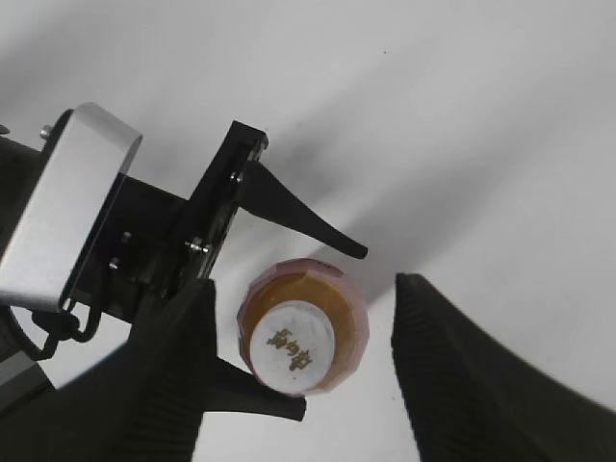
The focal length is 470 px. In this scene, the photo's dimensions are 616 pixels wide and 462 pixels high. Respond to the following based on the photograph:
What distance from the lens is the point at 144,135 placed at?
406 millimetres

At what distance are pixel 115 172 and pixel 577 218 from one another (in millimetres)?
334

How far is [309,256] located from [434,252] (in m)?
0.098

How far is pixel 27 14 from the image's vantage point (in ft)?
1.406

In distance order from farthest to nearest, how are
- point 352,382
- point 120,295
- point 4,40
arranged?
point 4,40 > point 352,382 > point 120,295

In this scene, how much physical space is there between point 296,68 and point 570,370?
31.5 cm

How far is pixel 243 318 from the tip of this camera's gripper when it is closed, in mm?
83

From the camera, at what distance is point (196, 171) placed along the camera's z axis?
0.398m

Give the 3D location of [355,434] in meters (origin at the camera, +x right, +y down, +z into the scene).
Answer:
(0.034, 0.168, 0.361)

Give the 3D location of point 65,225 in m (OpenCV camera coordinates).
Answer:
(-0.084, 0.004, 0.163)

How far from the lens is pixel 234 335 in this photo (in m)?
0.381

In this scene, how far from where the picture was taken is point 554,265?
35.9 cm

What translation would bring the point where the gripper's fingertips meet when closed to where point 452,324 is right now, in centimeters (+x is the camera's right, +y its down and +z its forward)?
(2.9, -0.4, -2.9)

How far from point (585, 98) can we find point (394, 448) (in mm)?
305

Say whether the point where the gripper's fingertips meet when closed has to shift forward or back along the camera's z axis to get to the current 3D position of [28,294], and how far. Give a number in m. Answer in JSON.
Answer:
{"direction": "forward", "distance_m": 0.040}

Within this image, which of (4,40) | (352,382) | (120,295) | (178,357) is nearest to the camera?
(178,357)

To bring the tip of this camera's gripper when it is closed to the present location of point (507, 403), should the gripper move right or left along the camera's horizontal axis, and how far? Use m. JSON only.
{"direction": "right", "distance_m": 0.029}

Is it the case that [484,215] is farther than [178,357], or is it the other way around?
[484,215]

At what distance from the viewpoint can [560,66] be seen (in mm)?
373

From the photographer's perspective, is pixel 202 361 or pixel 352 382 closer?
pixel 202 361

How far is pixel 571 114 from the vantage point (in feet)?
1.211

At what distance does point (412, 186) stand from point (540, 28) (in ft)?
0.528

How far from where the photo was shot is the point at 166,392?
8.3 cm

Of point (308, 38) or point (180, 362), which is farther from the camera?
point (308, 38)

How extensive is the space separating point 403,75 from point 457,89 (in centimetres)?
4.4

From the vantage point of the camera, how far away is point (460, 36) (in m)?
0.385

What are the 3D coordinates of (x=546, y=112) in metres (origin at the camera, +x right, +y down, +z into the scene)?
(0.184, -0.079, 0.371)
